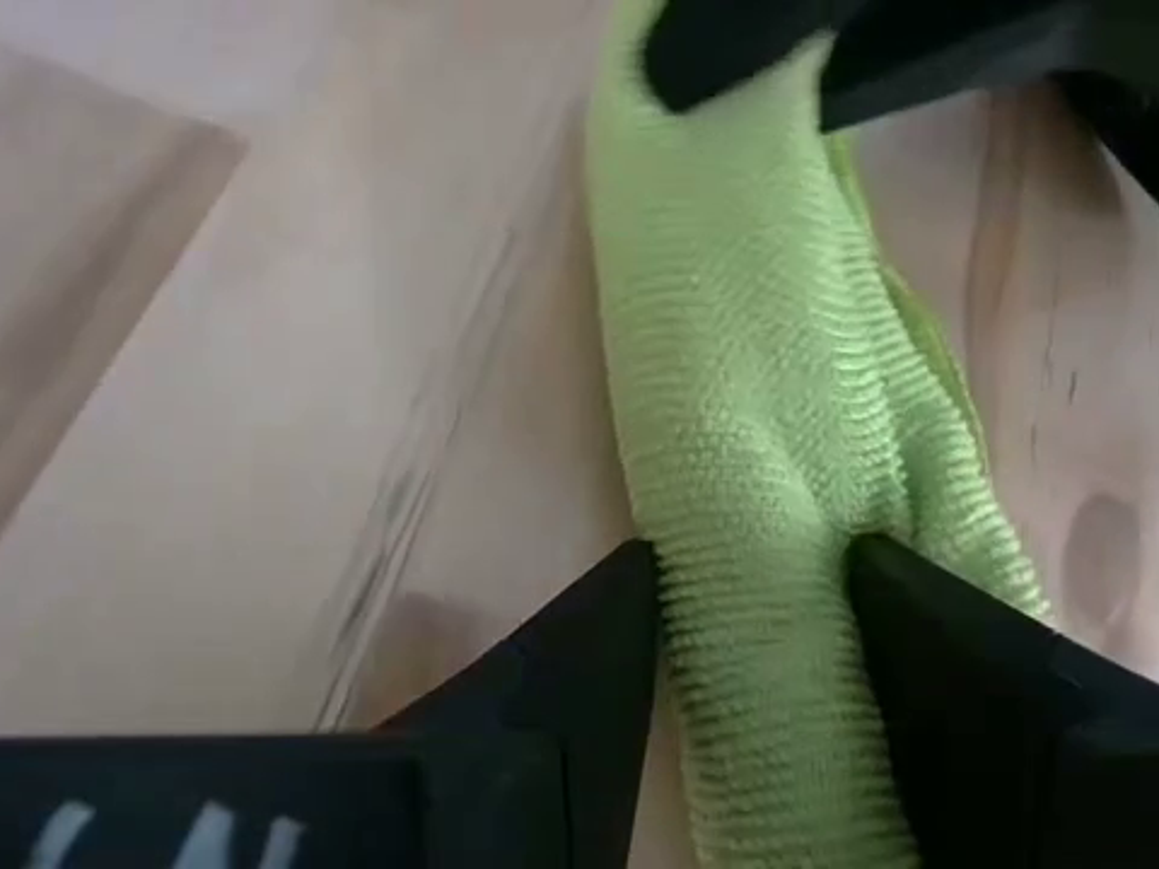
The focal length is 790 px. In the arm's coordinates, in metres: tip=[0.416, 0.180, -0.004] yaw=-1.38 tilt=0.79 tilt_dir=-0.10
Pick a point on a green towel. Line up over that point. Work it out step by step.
Green towel: pixel (790, 406)
Going straight down, the gripper lands at: (760, 569)
Gap right in the picture ≈ 0.001 m
Gap up in the picture ≈ 0.021 m
Picture right, in the arm's axes = (cos(yaw), sin(yaw)) = (cos(-1.38), sin(-1.38)) = (0.190, -0.982)
Picture up, in the arm's axes = (-sin(yaw), cos(yaw)) = (0.982, 0.190)
Move = gap right * picture right + gap up * picture up = 0.001 * (0.190, -0.982) + 0.021 * (0.982, 0.190) = (0.021, 0.003) m
Target = tip + move = (0.416, 0.180) + (0.021, 0.003) = (0.437, 0.183) m
Distance to move = sqrt(0.021^2 + 0.003^2) = 0.021 m
Already lined up (within 0.02 m)? 0.021 >= 0.02, so no
